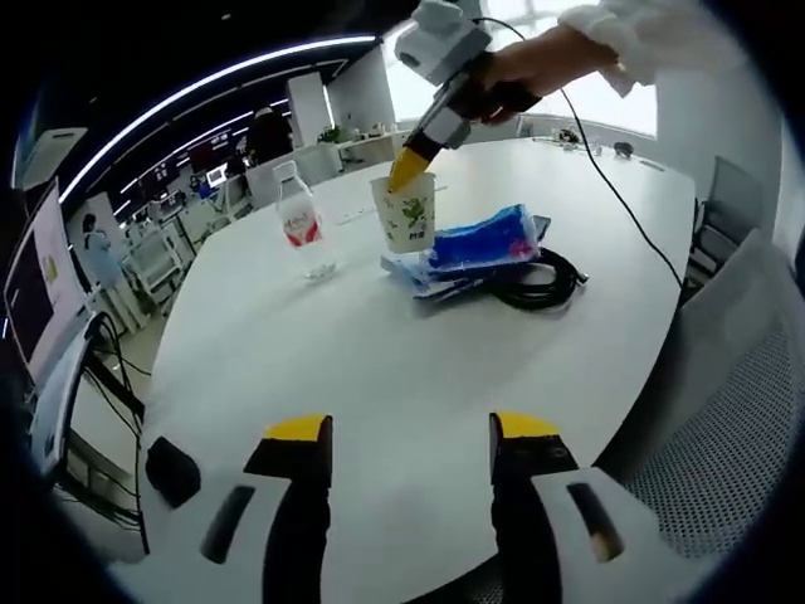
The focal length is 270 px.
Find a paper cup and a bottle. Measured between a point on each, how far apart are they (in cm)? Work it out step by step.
Paper cup: pixel (406, 210), depth ≈ 25.1 cm
Bottle: pixel (297, 214), depth ≈ 30.5 cm
Gap across the image ≈ 14.2 cm
Depth gap = 30.5 - 25.1 = 5.4 cm
Total distance = √(gap across the image² + depth gap²) = √(14.2² + 5.4²) = 15.2 cm
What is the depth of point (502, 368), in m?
0.213
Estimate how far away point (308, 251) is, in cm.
33.8
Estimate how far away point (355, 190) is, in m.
0.753
